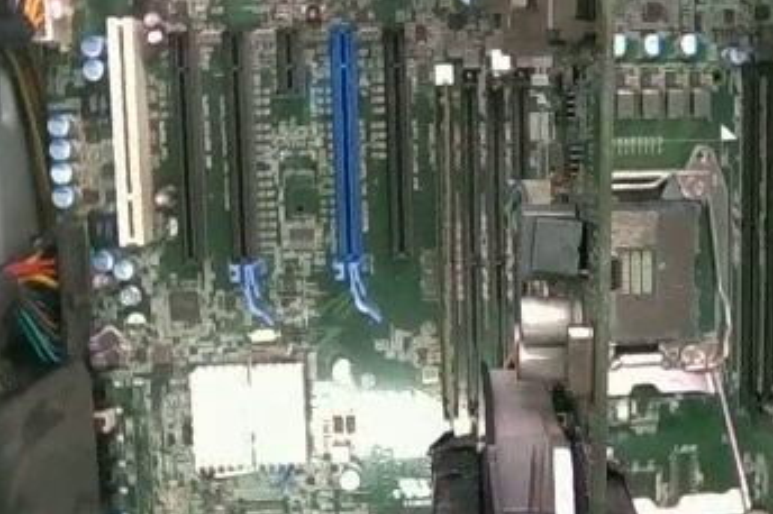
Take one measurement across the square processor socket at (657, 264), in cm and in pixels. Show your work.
Physical size ~ 5.8 cm
Opposite edges: (657, 200), (657, 342)
Size in the image = 342 - 200 = 142 px
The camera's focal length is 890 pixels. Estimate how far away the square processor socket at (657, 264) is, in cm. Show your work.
Depth = focal length * physical size / size in the image = 890 * 5.8 / 142 = 36.4 cm
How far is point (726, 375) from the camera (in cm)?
36.6
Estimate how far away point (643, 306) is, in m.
0.361
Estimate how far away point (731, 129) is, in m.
0.359
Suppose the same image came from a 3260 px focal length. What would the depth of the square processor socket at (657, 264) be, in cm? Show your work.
Depth = focal length * physical size / size in the image = 3260 * 5.8 / 142 = 133.2 cm
